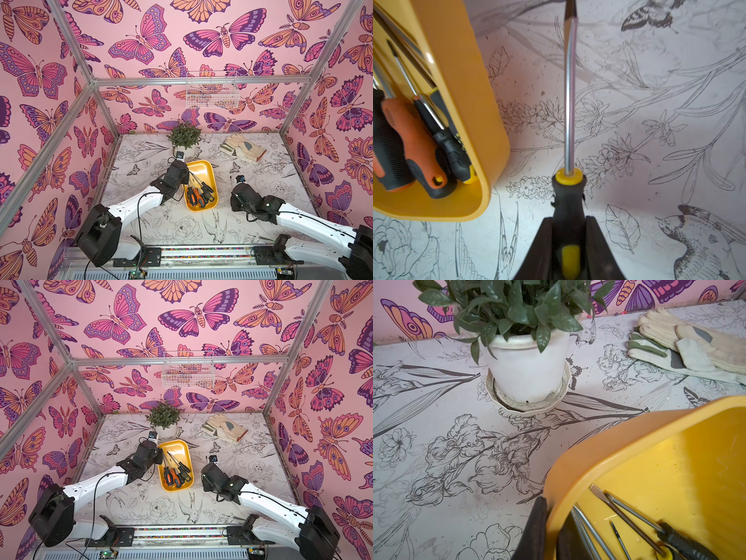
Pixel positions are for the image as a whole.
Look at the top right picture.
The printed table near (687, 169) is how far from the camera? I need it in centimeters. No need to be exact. 16
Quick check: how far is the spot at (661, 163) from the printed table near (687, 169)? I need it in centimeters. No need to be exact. 3
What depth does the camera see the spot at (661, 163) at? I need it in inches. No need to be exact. 7
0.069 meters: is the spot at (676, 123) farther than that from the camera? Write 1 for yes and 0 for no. 1
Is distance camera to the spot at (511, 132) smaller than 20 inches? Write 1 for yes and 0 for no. 1
